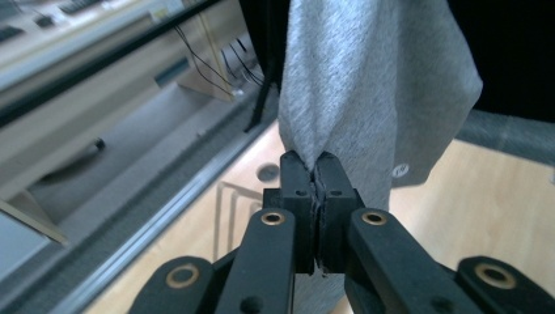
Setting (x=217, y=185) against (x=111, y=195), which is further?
(x=111, y=195)

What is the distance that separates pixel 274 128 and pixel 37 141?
3.375 feet

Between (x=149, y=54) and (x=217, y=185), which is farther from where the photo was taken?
(x=149, y=54)

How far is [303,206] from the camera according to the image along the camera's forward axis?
0.08m

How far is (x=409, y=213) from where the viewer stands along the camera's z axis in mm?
467

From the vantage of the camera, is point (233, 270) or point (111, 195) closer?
point (233, 270)

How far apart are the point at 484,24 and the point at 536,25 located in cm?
14.2

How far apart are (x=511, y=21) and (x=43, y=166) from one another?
179.3 cm

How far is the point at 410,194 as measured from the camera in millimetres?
491

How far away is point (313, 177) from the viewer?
0.323ft

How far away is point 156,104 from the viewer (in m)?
1.94

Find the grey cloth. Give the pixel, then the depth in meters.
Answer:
(373,72), 0.111 meters

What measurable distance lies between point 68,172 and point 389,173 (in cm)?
194.0

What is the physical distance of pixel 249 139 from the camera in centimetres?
153.8

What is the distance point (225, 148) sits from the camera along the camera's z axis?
152.5 cm

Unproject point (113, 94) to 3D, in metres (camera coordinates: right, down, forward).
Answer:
(-0.735, -0.278, 1.259)

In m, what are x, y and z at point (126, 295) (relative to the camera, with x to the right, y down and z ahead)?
(-0.251, 0.228, 0.466)

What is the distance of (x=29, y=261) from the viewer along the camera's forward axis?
1.20 meters
